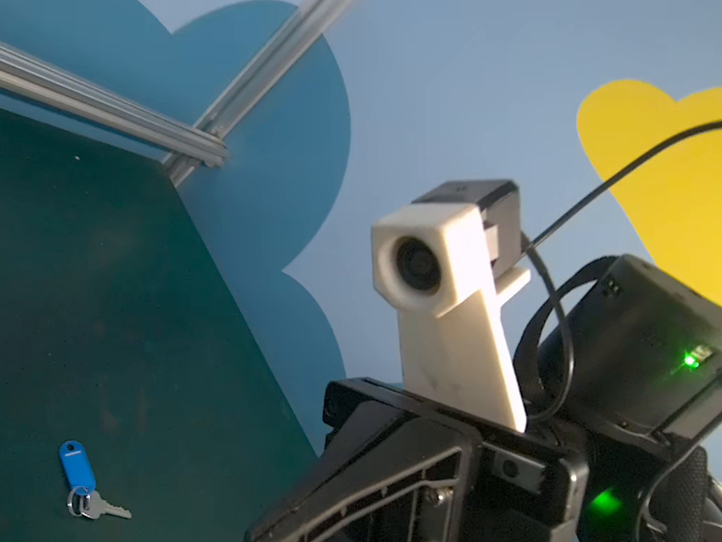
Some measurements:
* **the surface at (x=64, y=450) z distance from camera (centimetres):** 35
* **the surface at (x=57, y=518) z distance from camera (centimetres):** 32
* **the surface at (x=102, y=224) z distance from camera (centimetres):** 56
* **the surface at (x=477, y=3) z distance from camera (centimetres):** 70
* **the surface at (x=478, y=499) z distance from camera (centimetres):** 17
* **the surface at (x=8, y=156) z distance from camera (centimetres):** 49
